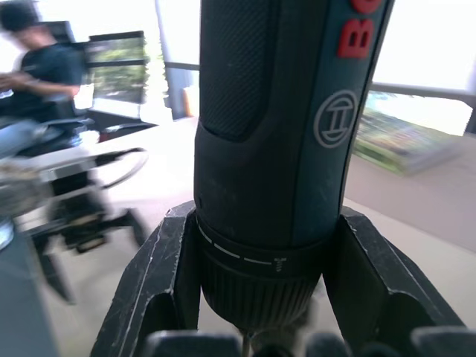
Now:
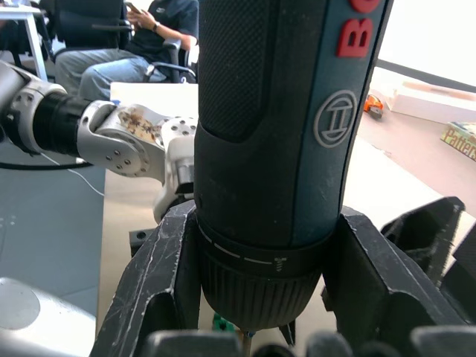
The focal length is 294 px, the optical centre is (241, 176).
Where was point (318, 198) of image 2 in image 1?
on the gripper
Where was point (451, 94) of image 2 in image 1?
hidden
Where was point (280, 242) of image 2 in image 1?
on the gripper
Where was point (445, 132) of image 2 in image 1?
hidden
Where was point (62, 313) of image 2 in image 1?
out of view
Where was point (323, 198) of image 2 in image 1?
on the gripper
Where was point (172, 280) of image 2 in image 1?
on the gripper
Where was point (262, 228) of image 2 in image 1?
on the gripper
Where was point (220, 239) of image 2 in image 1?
on the gripper
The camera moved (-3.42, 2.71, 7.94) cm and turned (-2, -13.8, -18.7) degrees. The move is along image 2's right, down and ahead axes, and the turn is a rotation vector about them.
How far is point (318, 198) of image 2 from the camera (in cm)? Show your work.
Match in image 1: it moves with the camera, so can't triangulate
Depth by eye ≈ 6.4 cm
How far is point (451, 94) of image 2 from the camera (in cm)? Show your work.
Match in image 1: hidden, so can't triangulate
Depth by eye ≈ 62.7 cm
